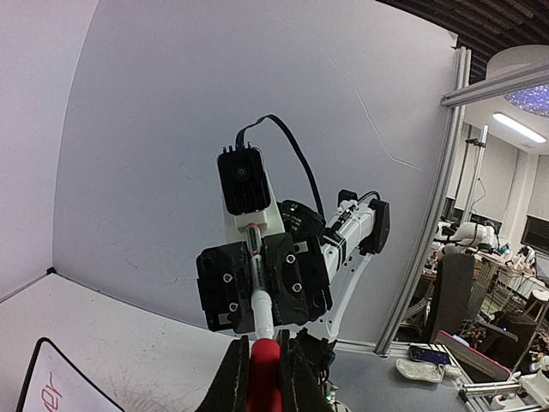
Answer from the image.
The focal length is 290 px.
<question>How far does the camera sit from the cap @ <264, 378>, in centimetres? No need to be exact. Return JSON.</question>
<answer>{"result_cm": 7}</answer>
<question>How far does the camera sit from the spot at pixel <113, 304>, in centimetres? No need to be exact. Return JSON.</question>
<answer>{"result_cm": 70}</answer>
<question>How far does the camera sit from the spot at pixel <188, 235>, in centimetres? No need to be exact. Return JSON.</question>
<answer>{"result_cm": 73}</answer>
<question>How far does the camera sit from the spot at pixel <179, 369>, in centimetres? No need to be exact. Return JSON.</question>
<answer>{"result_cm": 54}</answer>
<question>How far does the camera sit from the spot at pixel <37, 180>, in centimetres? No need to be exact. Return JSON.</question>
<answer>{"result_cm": 64}</answer>
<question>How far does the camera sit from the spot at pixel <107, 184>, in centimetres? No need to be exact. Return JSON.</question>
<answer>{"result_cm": 72}</answer>
